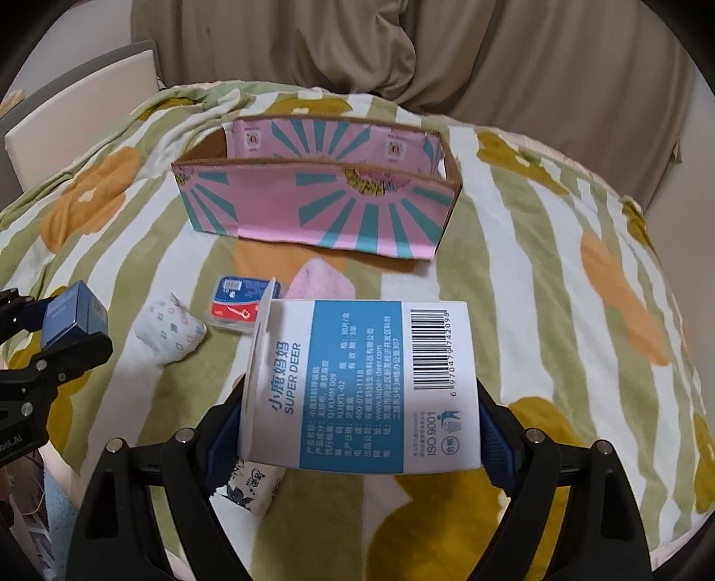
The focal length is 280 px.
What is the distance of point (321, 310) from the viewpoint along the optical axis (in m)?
0.105

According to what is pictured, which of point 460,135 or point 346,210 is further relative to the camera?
point 460,135

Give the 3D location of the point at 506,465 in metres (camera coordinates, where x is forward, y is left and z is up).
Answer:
(0.063, -0.044, -0.047)

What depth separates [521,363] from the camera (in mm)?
257

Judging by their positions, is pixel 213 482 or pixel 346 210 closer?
pixel 213 482

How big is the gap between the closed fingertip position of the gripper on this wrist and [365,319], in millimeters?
42

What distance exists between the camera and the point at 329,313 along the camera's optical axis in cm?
10.4

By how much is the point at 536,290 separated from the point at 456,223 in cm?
14.1

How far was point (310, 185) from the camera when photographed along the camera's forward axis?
9.42 inches

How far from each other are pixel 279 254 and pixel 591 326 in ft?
1.352

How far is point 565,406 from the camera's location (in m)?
0.228

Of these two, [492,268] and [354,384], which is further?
[492,268]

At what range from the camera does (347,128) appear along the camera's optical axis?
0.327 meters

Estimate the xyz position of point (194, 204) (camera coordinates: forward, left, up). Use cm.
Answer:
(27.1, 19.7, 12.3)

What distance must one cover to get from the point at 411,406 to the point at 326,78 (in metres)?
0.983

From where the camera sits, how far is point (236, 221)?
28.5 cm

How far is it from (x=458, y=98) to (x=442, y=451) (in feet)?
3.267

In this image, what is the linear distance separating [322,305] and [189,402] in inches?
7.38

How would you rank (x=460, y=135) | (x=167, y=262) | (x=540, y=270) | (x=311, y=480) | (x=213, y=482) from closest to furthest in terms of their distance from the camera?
(x=213, y=482), (x=311, y=480), (x=167, y=262), (x=540, y=270), (x=460, y=135)

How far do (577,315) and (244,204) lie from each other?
43.7 centimetres

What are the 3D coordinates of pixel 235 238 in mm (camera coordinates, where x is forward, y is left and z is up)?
(298, 145, 81)

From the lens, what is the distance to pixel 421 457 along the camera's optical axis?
0.259 feet

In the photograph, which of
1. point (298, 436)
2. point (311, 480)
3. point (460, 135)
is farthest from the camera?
point (460, 135)

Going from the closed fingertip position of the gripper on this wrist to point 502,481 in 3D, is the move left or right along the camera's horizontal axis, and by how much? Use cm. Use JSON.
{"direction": "right", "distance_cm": 4.3}

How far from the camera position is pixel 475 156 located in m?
0.501

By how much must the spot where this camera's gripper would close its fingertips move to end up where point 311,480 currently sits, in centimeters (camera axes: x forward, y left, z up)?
(4.2, 3.5, -9.1)

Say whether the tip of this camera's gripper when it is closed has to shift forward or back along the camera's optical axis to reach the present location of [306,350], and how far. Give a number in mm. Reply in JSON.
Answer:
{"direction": "back", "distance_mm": 32}
